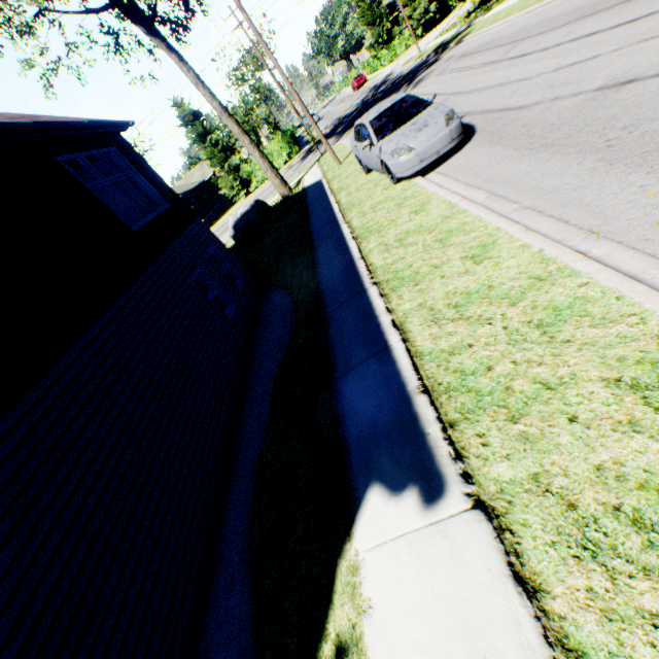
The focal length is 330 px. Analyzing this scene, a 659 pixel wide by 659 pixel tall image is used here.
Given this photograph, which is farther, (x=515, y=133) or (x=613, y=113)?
(x=515, y=133)

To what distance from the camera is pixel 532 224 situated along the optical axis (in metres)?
4.55

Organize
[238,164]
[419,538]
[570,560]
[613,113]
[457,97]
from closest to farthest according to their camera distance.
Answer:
1. [570,560]
2. [419,538]
3. [613,113]
4. [457,97]
5. [238,164]

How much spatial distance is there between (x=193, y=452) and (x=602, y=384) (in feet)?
20.1

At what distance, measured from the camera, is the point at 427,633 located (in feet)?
7.18

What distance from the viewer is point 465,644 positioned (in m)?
2.05

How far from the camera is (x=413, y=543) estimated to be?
103 inches

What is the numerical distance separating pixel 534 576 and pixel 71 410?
565cm

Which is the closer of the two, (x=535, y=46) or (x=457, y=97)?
(x=535, y=46)

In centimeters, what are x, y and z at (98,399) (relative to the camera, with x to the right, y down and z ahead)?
(-360, 108, 514)

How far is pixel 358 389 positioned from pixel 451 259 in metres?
2.42

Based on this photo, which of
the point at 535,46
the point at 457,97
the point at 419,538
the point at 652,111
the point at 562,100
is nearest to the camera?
the point at 419,538

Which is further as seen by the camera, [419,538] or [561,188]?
[561,188]

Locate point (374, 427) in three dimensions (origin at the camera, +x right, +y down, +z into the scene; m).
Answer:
(0.50, 1.09, 3.64)

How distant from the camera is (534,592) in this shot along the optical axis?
6.61 ft

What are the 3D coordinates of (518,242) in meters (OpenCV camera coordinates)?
(2.46, -1.13, 4.29)

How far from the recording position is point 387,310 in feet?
16.5

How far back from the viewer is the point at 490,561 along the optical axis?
2.25 m

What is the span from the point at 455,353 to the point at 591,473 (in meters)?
1.63

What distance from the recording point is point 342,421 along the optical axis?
158 inches

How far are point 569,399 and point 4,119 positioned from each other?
11403 millimetres

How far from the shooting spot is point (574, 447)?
240 centimetres

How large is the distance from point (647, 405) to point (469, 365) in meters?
1.38
